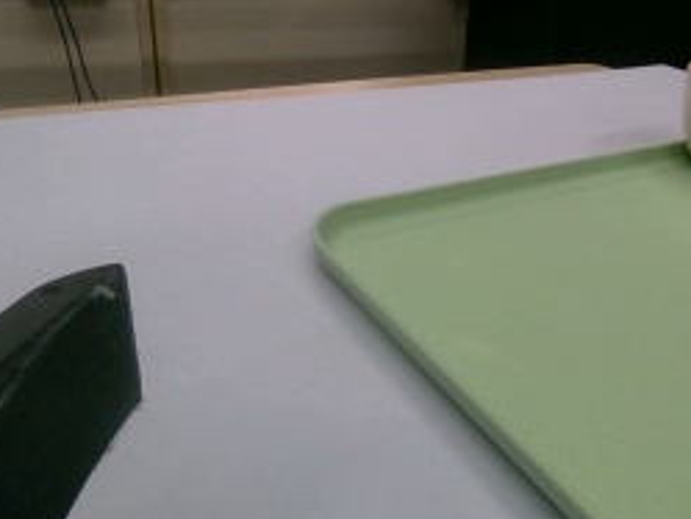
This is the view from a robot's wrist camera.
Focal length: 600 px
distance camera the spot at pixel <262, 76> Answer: 1.64 metres
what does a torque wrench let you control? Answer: it lets you control how tightly a bolt or nut gets turned.
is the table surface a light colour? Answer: yes, it's pale
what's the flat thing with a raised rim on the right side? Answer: a green tray
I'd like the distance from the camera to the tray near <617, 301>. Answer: 0.26 metres
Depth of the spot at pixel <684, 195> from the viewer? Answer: 0.36 metres
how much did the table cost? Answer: can't tell from the photo
